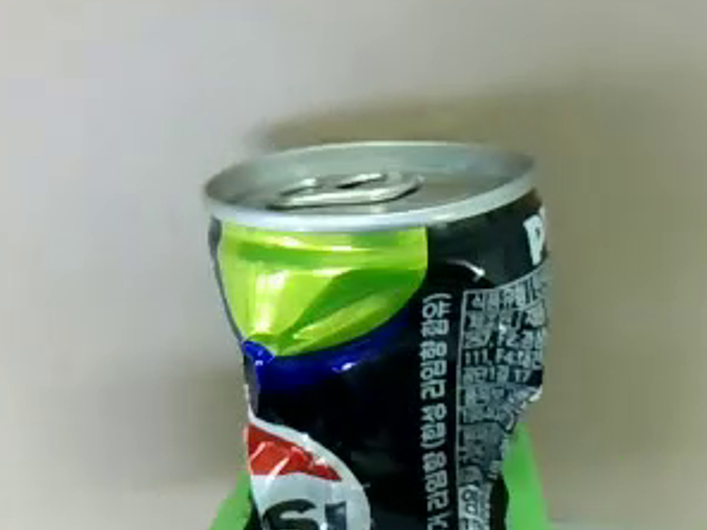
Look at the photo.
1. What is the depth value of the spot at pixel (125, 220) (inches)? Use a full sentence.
The camera sees the spot at pixel (125, 220) at a depth of 5.8 inches.
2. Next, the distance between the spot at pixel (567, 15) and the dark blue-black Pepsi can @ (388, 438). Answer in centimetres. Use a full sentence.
The distance of the spot at pixel (567, 15) from the dark blue-black Pepsi can @ (388, 438) is about 7.3 centimetres.
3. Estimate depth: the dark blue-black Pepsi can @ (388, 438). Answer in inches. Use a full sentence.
The camera is separated from the dark blue-black Pepsi can @ (388, 438) by 4.4 inches.
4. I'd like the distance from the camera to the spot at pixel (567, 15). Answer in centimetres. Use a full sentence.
The distance between the lens and the spot at pixel (567, 15) is 13.4 centimetres.
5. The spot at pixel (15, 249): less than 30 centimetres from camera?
Yes.
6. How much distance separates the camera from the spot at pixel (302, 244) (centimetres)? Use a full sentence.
In this image, the depth of the spot at pixel (302, 244) is roughly 10.7 centimetres.
